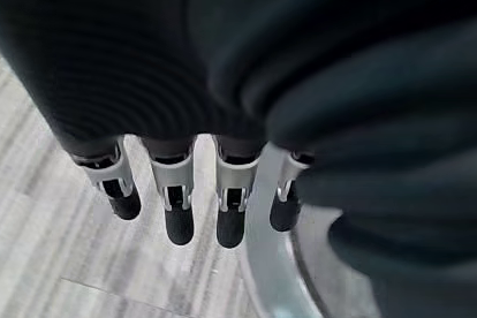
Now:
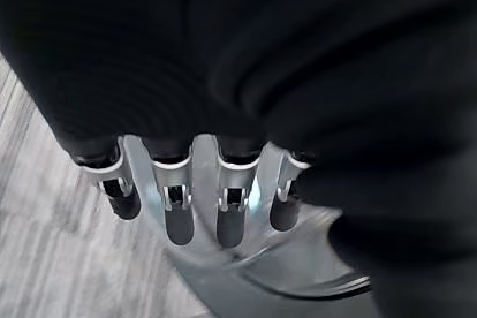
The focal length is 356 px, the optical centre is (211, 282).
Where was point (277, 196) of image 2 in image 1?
on the gripper
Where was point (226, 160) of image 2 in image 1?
on the gripper
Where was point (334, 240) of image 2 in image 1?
on the gripper
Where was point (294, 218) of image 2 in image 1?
on the gripper
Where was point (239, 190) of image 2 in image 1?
on the gripper
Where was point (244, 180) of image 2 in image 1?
on the gripper
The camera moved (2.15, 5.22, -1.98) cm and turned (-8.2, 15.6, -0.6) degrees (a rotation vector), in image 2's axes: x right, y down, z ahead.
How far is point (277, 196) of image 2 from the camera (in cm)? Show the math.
In image 1: it moves with the camera, so can't triangulate
Estimated depth ≈ 14.8 cm
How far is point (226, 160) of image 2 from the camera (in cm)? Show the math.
In image 1: it moves with the camera, so can't triangulate
Estimated depth ≈ 12.9 cm
